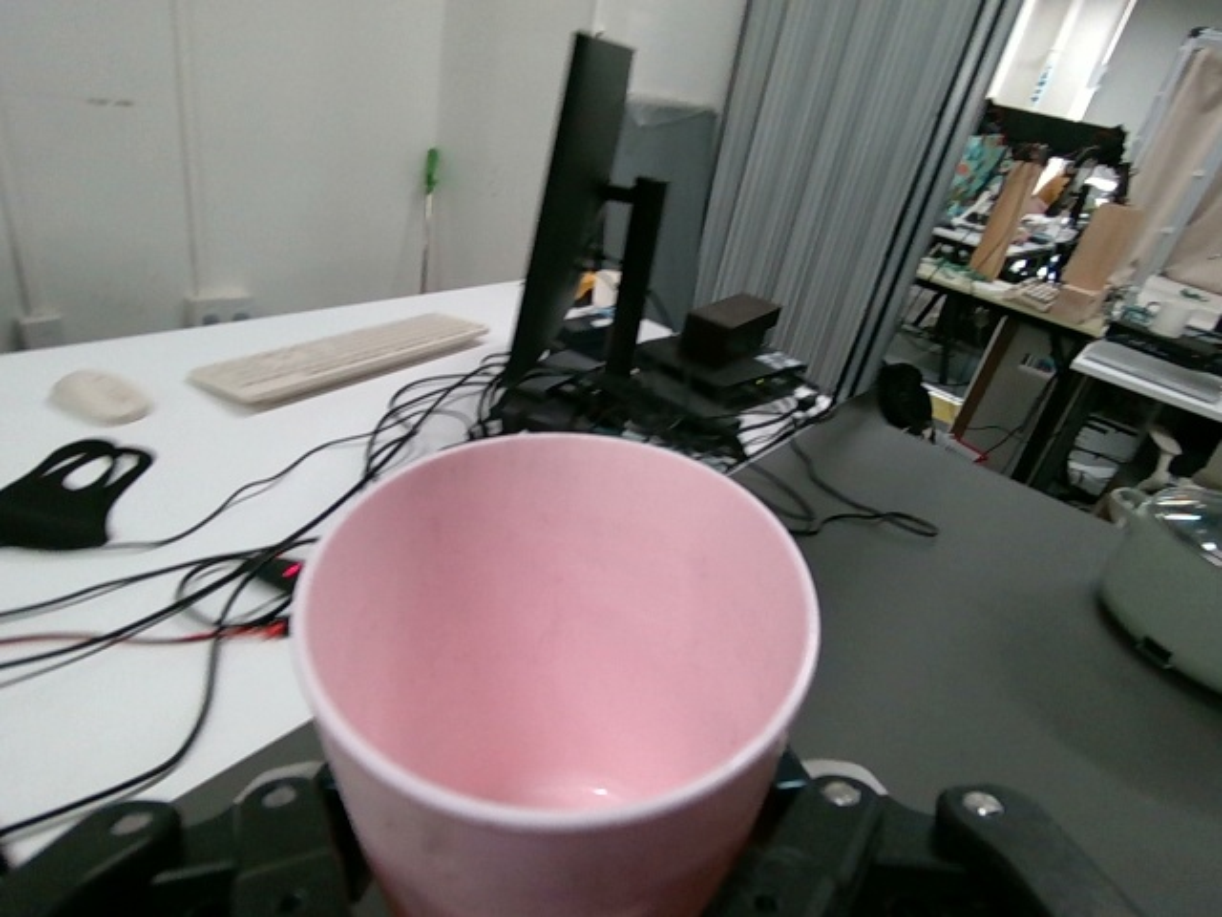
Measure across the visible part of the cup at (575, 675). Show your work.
Actual span ≈ 6.5 cm
Opposite edges: (300, 675), (812, 675)
Span in the image = 812 − 300 = 512 px
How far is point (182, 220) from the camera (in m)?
1.98
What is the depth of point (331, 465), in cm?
81.9
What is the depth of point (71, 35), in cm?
163.9
